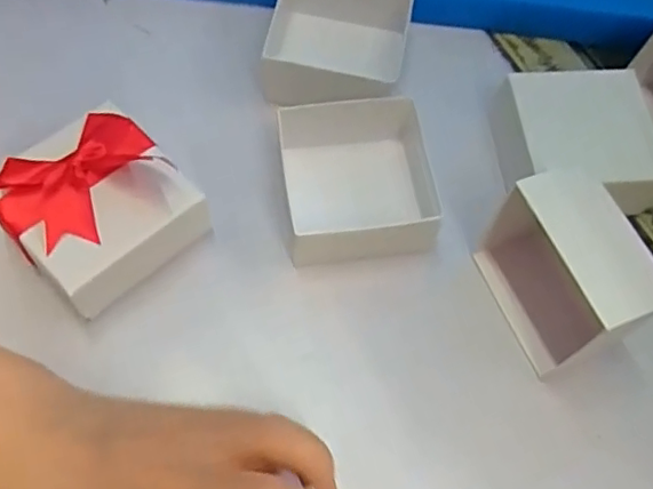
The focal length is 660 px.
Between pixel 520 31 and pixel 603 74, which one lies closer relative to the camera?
pixel 603 74

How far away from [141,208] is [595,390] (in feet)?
0.696

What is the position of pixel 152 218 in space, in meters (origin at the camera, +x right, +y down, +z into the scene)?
(-0.073, -0.011, 0.280)

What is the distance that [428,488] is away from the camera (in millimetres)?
276

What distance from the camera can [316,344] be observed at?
0.298m

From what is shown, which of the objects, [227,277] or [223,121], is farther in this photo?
[223,121]

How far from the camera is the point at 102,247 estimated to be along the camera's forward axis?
0.273 m

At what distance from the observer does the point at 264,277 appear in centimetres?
31.0

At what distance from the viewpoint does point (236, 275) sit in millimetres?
310

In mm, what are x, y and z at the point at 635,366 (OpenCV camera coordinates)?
(137, 54, 292)

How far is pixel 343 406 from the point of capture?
28.7 cm

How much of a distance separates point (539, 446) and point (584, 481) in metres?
0.023

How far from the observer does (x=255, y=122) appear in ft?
1.140

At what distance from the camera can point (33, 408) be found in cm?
23.5

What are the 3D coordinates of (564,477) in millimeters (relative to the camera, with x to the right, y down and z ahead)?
(100, 98, 277)

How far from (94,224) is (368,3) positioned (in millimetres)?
195

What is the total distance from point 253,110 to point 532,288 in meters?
0.170

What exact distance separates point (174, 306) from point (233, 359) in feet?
0.120

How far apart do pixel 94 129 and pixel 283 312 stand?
0.117 meters

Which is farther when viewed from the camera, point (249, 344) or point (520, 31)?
point (520, 31)

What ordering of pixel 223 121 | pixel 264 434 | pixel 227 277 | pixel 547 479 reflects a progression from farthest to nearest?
pixel 223 121, pixel 227 277, pixel 547 479, pixel 264 434

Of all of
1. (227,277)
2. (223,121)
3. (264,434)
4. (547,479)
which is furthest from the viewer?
(223,121)

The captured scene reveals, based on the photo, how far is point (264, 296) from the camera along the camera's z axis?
12.02 inches
